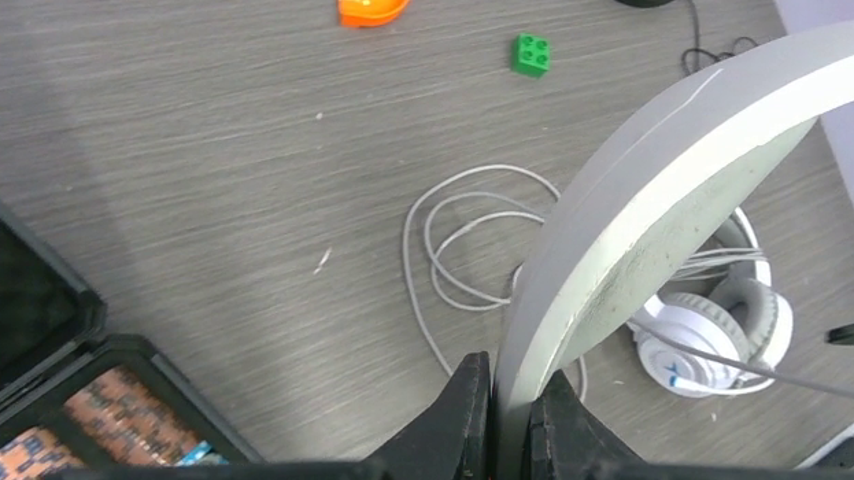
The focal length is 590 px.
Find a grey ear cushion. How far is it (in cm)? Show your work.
Position in the image: (688, 301)
Edge pixels: (675, 292), (751, 347)
Size in pixels = √((751 - 675)² + (347 - 292)²) = 94 px
Real size ≈ 8.2 cm
Distance = focal length × real size / size in pixels = 590 × 8.2 / 94 = 51.5 cm
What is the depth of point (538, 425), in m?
0.095
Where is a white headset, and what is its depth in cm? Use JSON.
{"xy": [732, 322], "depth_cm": 52.5}
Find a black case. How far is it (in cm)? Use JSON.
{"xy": [14, 403], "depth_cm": 33.4}
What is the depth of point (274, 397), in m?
0.444
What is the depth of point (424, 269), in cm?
51.2
